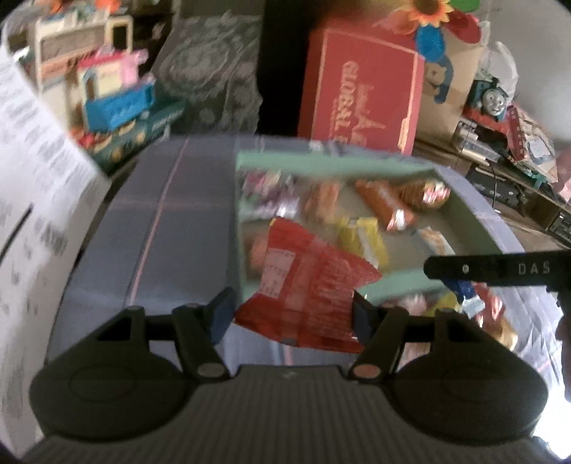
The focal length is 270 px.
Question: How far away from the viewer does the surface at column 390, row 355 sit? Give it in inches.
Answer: Maybe 2.6 inches.

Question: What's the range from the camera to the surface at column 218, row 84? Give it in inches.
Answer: Close to 34.1 inches.

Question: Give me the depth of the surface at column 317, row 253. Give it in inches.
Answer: That's 6.0 inches.

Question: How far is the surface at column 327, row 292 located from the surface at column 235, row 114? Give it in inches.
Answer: Looks like 37.4 inches.

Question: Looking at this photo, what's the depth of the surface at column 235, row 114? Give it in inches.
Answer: Close to 36.7 inches.

